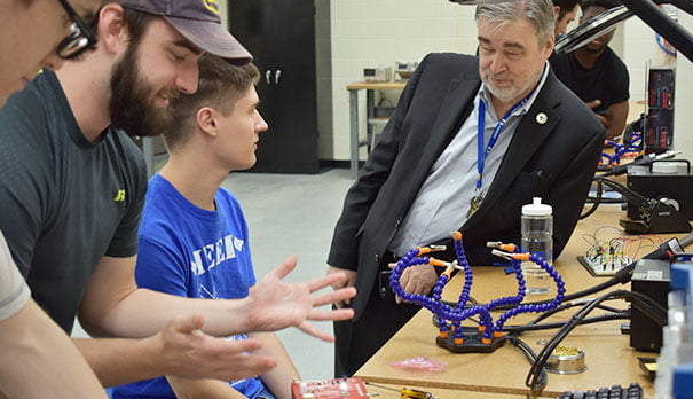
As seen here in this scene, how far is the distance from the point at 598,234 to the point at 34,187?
6.12 ft

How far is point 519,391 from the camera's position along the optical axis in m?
1.55

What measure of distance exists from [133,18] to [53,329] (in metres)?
0.58

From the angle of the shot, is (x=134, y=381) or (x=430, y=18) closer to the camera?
(x=134, y=381)

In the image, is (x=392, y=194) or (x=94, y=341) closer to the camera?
(x=94, y=341)

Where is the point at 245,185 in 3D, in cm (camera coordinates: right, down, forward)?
(-87, -12, 757)

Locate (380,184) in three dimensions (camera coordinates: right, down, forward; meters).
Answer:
(0.10, -0.05, 2.58)

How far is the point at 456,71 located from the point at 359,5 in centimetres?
551

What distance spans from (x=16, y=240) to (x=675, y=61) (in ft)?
8.99

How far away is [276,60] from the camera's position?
794cm

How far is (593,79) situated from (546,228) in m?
2.10

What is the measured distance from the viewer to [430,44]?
7710 millimetres

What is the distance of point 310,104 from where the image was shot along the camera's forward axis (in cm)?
801

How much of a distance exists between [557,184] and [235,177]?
586cm

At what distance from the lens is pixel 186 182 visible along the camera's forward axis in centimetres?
194

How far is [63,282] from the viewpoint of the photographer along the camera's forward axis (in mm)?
1469

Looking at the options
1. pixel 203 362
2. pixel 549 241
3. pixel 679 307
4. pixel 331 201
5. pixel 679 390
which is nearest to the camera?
pixel 679 390

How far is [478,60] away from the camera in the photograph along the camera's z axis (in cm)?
251

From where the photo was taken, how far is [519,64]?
2.29 meters

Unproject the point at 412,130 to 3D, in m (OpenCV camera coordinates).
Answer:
(0.19, -0.20, 2.49)

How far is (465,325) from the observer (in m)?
1.87

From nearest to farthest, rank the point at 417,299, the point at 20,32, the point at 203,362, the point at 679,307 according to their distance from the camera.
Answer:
the point at 679,307, the point at 20,32, the point at 203,362, the point at 417,299

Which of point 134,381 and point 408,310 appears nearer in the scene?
point 134,381
